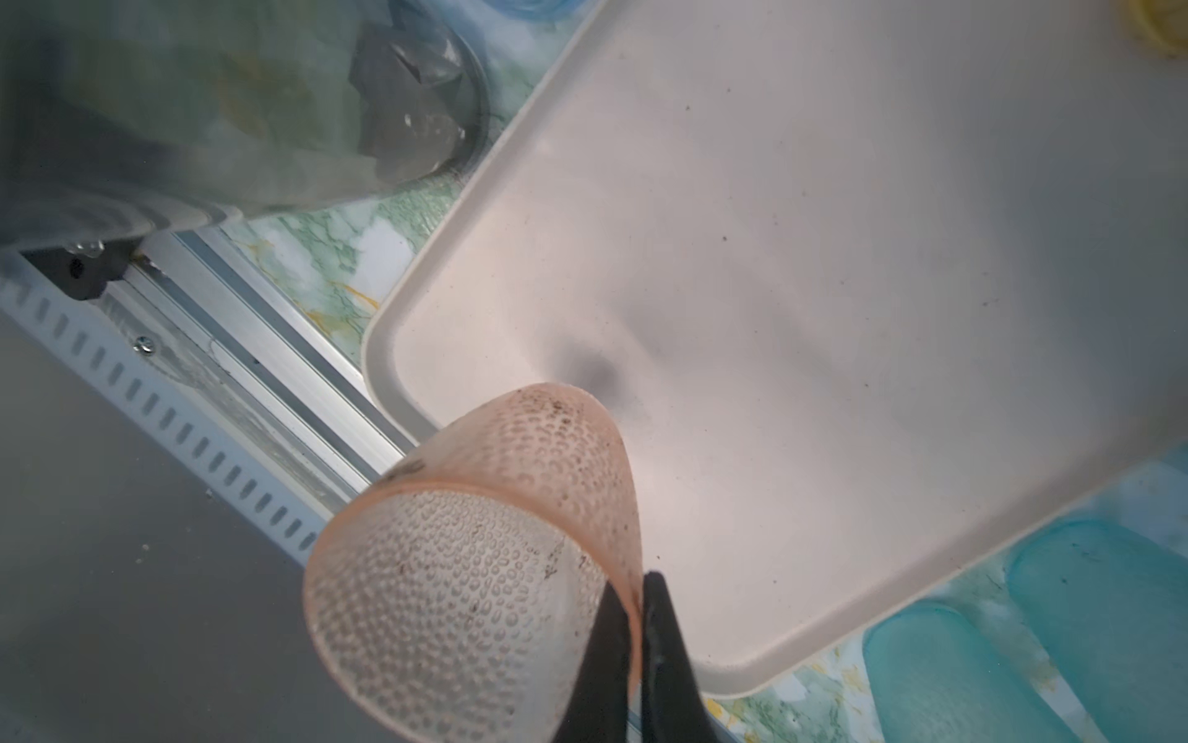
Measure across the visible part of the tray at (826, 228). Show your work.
Physical size ≈ 29.4 cm
Opposite edges: (570, 47), (1080, 496)
Size in the image = √((1080 − 570)² + (496 − 47)²) = 679 px
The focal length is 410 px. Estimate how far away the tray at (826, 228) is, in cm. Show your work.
Depth = focal length × physical size / size in the image = 410 × 29.4 / 679 = 17.8 cm
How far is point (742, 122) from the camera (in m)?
0.17
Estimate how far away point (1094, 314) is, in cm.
17.3
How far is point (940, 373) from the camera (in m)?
0.18
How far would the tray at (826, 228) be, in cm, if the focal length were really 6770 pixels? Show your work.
Depth = focal length × physical size / size in the image = 6770 × 29.4 / 679 = 293.1 cm
